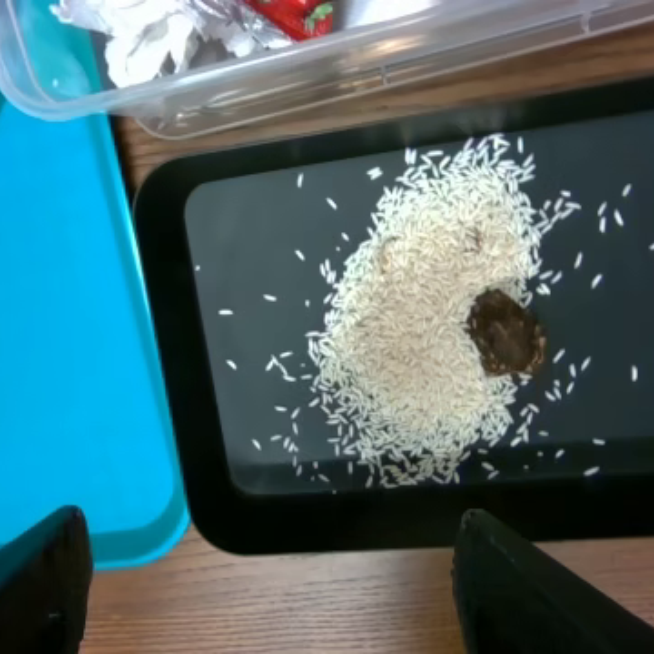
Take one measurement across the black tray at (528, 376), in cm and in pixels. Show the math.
Physical size ≈ 19.3 cm
Opposite edges: (481, 107), (556, 537)
Size in pixels = √((556 - 481)² + (537 - 107)²) = 436 px
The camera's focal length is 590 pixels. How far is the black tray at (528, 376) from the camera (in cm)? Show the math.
Distance = focal length × physical size / size in pixels = 590 × 19.3 / 436 = 26.1 cm
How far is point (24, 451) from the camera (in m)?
0.335
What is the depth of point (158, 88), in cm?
18.1
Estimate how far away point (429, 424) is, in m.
0.291
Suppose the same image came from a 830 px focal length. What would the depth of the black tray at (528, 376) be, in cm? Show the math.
Distance = focal length × physical size / size in pixels = 830 × 19.3 / 436 = 36.7 cm
